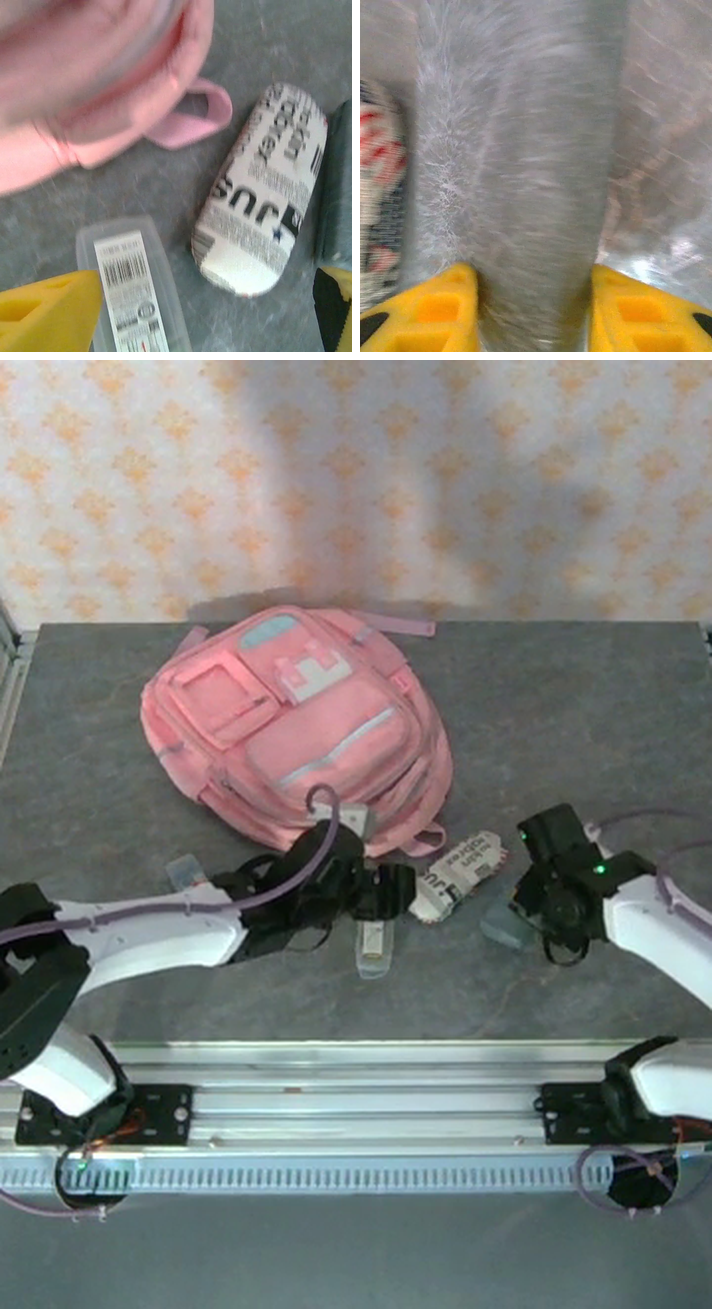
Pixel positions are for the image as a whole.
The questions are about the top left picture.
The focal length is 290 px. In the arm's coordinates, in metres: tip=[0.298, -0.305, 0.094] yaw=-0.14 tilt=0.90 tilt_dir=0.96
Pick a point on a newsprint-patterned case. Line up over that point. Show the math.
Newsprint-patterned case: pixel (264, 190)
Spot straight below the gripper: (146, 279)
Error right in the image ≈ 0.066 m
Error up in the image ≈ 0.051 m
Image right, in the arm's axes = (cos(yaw), sin(yaw)) = (cos(-0.14), sin(-0.14)) = (0.990, -0.140)
Image up, in the arm's axes = (-sin(yaw), cos(yaw)) = (0.140, 0.990)
Move = error right × image right + error up × image up = 0.066 × (0.990, -0.140) + 0.051 × (0.140, 0.990) = (0.072, 0.041) m
Goal = tip + move = (0.298, -0.305) + (0.072, 0.041) = (0.370, -0.264) m
Length of the move = √(0.072² + 0.041²) = 0.083 m
Lined up before moving (within 0.02 m)? 0.083 ≥ 0.02, so no
